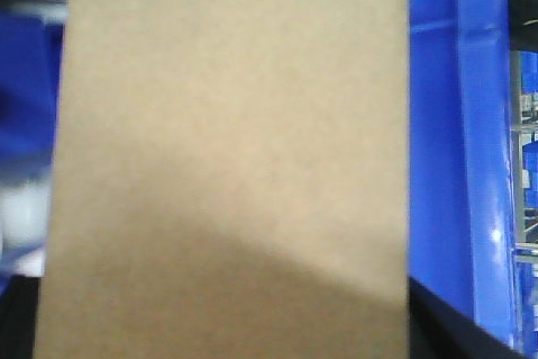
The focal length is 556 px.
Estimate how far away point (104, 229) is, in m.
0.08
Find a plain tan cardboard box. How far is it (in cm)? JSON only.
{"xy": [228, 179], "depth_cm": 8.0}
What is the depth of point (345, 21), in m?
0.08
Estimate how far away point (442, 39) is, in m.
0.19
